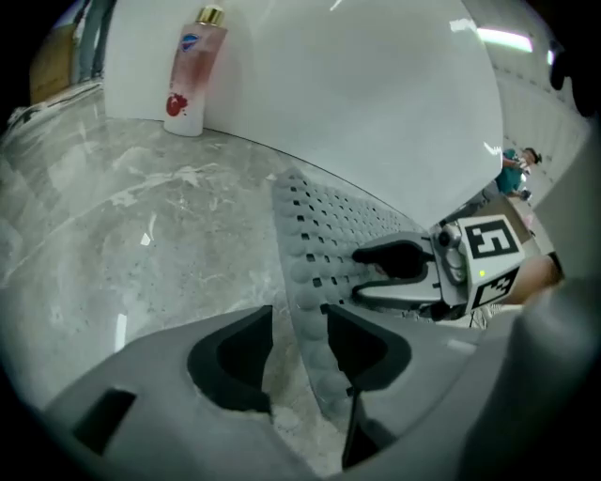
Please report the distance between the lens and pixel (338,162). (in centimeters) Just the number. 30.7
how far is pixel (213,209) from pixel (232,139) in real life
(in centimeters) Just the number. 17.8
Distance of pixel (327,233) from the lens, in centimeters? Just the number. 19.6
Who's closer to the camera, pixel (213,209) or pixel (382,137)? pixel (213,209)
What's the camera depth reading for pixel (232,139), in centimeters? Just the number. 21.7
